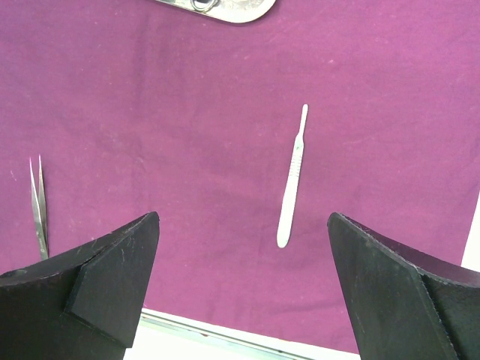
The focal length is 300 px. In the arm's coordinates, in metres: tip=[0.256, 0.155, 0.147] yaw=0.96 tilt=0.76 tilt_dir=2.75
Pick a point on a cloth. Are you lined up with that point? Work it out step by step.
Cloth: pixel (155, 106)
Spot straight below the gripper: (273, 184)
Gap right in the picture ≈ -0.117 m
Gap up in the picture ≈ 0.074 m
Picture right, in the arm's axes = (cos(yaw), sin(yaw)) = (cos(0.96), sin(0.96)) = (0.574, 0.819)
Picture up, in the arm's axes = (-sin(yaw), cos(yaw)) = (-0.819, 0.574)
Move = gap right * picture right + gap up * picture up = -0.117 * (0.574, 0.819) + 0.074 * (-0.819, 0.574) = (-0.128, -0.053) m
Target = tip + move = (0.256, 0.155) + (-0.128, -0.053) = (0.128, 0.102) m
Distance to move = sqrt((-0.128)^2 + (-0.053)^2) = 0.139 m
Lined up (within 0.02 m)? 0.139 >= 0.02, so no
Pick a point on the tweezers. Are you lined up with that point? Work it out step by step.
Tweezers: pixel (39, 206)
Spot straight below the gripper: (273, 184)
Gap right in the picture ≈ -0.271 m
Gap up in the picture ≈ -0.033 m
Picture right, in the arm's axes = (cos(yaw), sin(yaw)) = (cos(0.96), sin(0.96)) = (0.574, 0.819)
Picture up, in the arm's axes = (-sin(yaw), cos(yaw)) = (-0.819, 0.574)
Move = gap right * picture right + gap up * picture up = -0.271 * (0.574, 0.819) + (-0.033) * (-0.819, 0.574) = (-0.129, -0.241) m
Target = tip + move = (0.256, 0.155) + (-0.129, -0.241) = (0.127, -0.086) m
Distance to move = sqrt((-0.129)^2 + (-0.241)^2) = 0.273 m
Lined up (within 0.02 m)? 0.273 >= 0.02, so no
